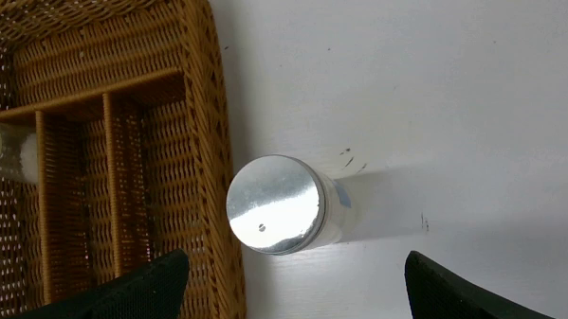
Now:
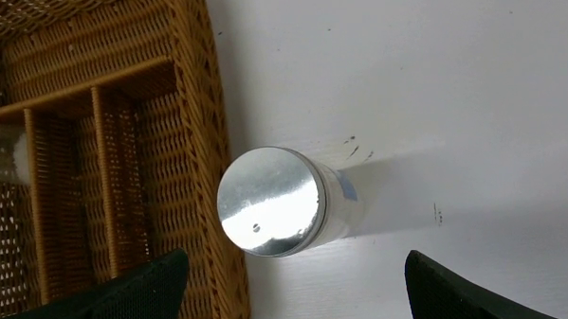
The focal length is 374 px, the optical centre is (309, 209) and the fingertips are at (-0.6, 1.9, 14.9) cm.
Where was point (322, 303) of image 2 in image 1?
[315, 304]
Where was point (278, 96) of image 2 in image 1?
[279, 108]
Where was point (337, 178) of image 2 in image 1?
[334, 186]
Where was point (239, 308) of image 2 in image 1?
[236, 306]
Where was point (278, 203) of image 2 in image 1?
[283, 205]
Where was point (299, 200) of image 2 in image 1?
[301, 203]
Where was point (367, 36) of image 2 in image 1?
[364, 55]
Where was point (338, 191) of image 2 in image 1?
[335, 198]
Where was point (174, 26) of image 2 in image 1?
[185, 40]
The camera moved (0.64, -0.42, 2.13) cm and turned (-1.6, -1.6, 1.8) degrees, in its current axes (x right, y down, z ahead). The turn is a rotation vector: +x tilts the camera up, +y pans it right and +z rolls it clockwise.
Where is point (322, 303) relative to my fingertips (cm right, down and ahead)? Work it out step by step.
Match in image 1: (315, 304)
Lens distortion: small
Without the rotation = (315, 304) rotated by (1.6, 1.6, -1.8) degrees = (328, 293)
Parallax in y = 293 - 303 = -10 px
Pixels from centre = 293 - 209 = 84 px
Depth = (focal length * move down - pixels from centre * move ahead) / parallax = (374 * (-0.42) - 84 * 2.13) / (-10) = (-157.08 - 178.92) / (-10) = -336 / (-10) = 33.6 cm
Right of the camera = (x - centre x) * depth / focal length = (322 - 309) * 33.6 / 374 = 1.2 cm
Down from the camera = (y - centre y) * depth / focal length = (303 - 209) * 33.6 / 374 = 8.4 cm
From the fingertips = (right, down, depth) - fingertips = (1.2, 8.4, 33.6) - (-0.6, 1.9, 14.9) = (1.8, 6.5, 18.7) cm
Between the fingers? no
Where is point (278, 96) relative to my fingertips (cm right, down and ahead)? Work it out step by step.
Match in image 1: (279, 108)
Lens distortion: small
Without the rotation = (279, 108) rotated by (1.6, 1.6, -1.8) degrees = (286, 98)
Parallax in x = 286 - 278 = 8 px, too small to triangulate
Estimated depth ~ 34.7 cm
Right of the camera ~ -3.0 cm
Down from the camera ~ -10.6 cm
From the fingertips = (right, down, depth) - fingertips = (-3.0, -10.6, 34.7) - (-0.6, 1.9, 14.9) = (-2.4, -12.5, 19.8) cm
Between the fingers? no
